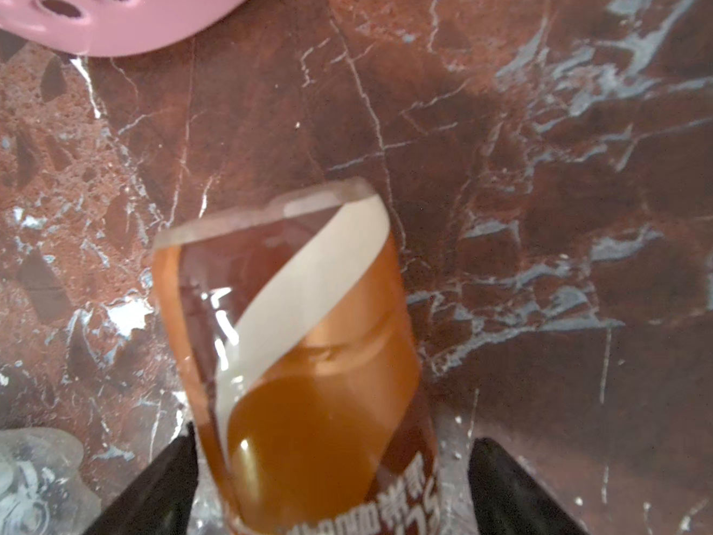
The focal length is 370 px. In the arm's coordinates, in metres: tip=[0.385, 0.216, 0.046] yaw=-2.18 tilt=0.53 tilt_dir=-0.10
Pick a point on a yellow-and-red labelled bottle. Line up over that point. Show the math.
Yellow-and-red labelled bottle: pixel (282, 298)
Going straight down, the gripper lands at: (324, 455)
Error right in the picture: about 0.001 m
Error up in the picture: about 0.042 m
Picture right, in the arm's axes = (cos(yaw), sin(yaw)) = (cos(-2.18), sin(-2.18)) = (-0.572, -0.820)
Picture up, in the arm's axes = (-sin(yaw), cos(yaw)) = (0.820, -0.572)
Move = error right * picture right + error up * picture up = 0.001 * (-0.572, -0.820) + 0.042 * (0.820, -0.572) = (0.034, -0.025) m
Goal = tip + move = (0.385, 0.216) + (0.034, -0.025) = (0.419, 0.191) m
Distance to move = sqrt(0.034^2 + (-0.025)^2) = 0.042 m
Lined up to begin with (within 0.02 m)? 0.042 >= 0.02, so no
